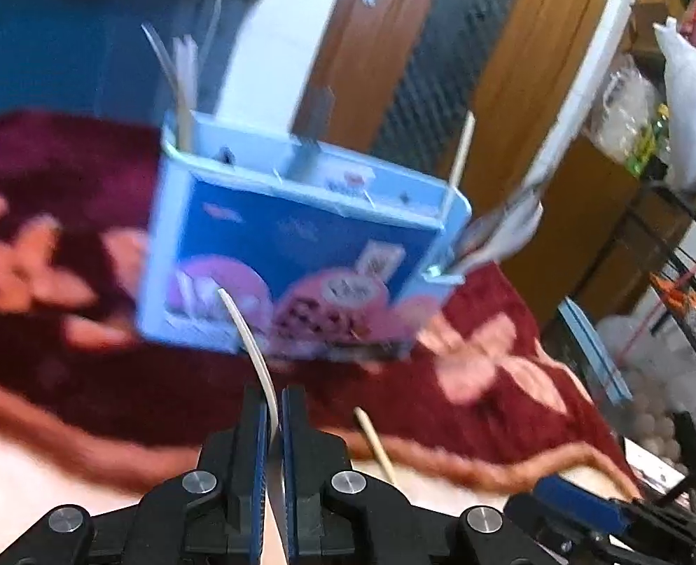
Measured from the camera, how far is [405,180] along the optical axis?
276 mm

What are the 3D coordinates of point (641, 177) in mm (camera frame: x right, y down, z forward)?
(806, -276, 950)

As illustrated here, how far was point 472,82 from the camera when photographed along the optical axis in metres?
1.346

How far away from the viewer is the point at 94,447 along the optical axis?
6.18 inches

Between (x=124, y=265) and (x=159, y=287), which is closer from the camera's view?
(x=159, y=287)

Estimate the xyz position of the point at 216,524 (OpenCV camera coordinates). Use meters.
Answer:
(-0.023, 0.046, 0.069)

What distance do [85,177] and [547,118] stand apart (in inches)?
59.32

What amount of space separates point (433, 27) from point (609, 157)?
701 millimetres

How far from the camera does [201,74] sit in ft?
3.955

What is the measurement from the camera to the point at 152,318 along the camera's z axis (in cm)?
22.0

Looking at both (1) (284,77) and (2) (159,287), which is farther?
(1) (284,77)

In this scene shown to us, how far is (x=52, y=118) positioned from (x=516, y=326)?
1.799 feet

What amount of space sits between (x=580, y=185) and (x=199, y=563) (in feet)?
4.461

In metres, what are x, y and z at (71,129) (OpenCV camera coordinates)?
(-0.287, -0.166, 0.371)

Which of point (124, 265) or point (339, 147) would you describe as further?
point (339, 147)

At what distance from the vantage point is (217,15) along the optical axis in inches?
43.11

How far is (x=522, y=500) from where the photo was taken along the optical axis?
17.1 centimetres

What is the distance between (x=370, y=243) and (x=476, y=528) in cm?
15.1

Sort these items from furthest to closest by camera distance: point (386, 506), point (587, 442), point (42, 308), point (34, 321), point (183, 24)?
point (183, 24)
point (587, 442)
point (42, 308)
point (34, 321)
point (386, 506)

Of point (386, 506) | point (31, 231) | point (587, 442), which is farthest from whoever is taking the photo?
point (587, 442)

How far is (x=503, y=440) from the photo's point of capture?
0.901ft

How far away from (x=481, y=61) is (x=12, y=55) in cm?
135.9

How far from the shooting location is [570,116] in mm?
1346
